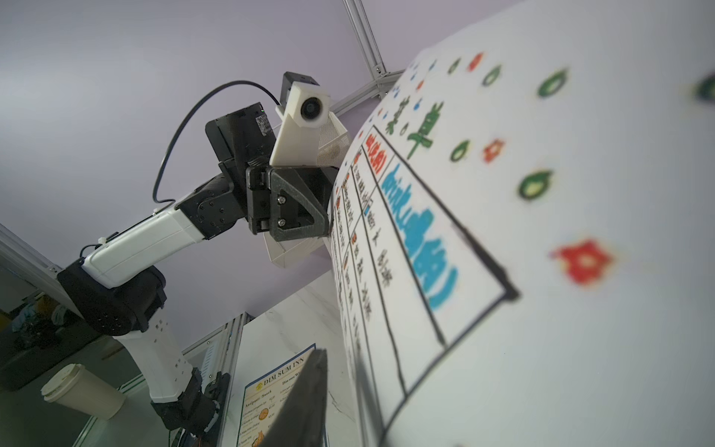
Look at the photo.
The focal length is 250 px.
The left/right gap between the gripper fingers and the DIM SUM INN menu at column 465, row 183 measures 2.4cm right.
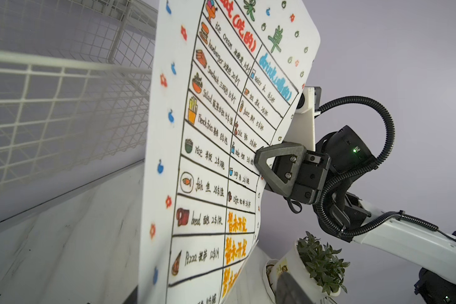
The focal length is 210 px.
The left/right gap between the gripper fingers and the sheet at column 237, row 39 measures 1.2cm right.
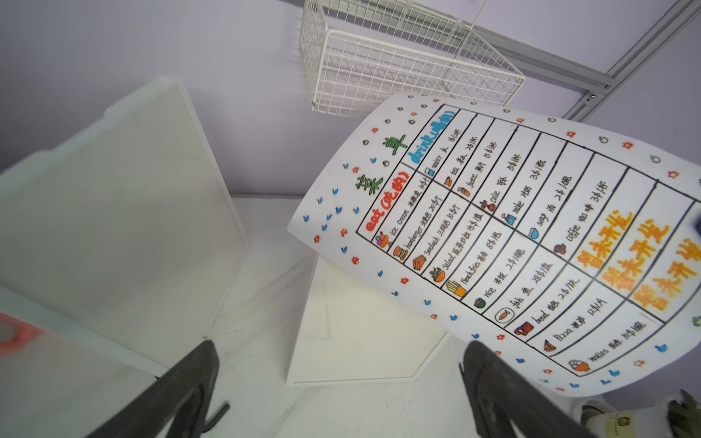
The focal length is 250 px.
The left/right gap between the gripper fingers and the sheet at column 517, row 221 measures 12.6cm right.
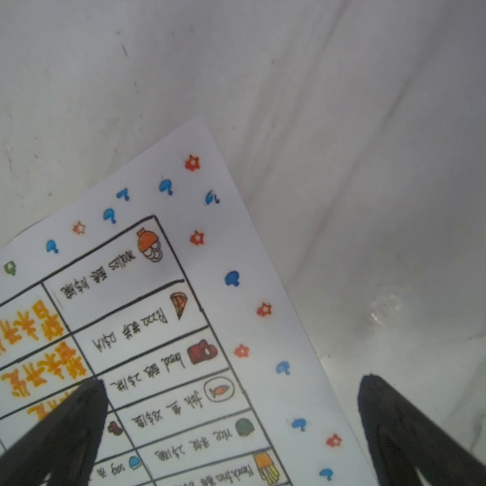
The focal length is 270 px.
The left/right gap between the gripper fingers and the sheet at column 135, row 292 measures 4.7cm left.
